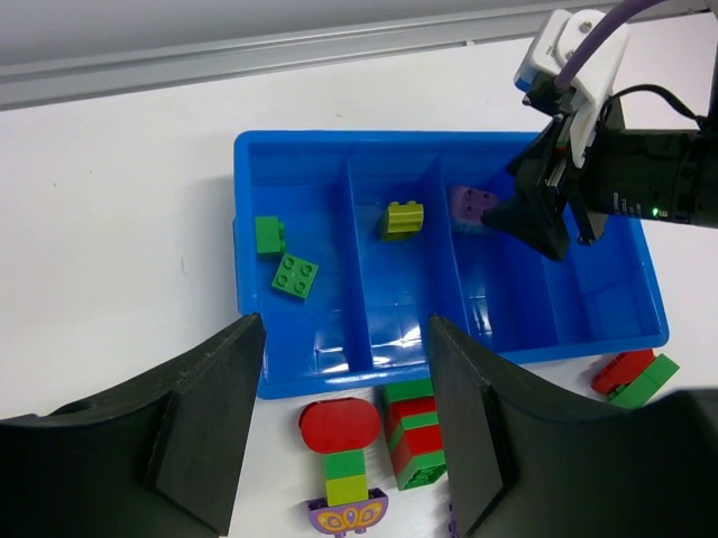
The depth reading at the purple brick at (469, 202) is 40.4 cm.
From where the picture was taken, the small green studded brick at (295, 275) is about 37.5 cm away.
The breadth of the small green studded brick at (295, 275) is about 3.2 cm.
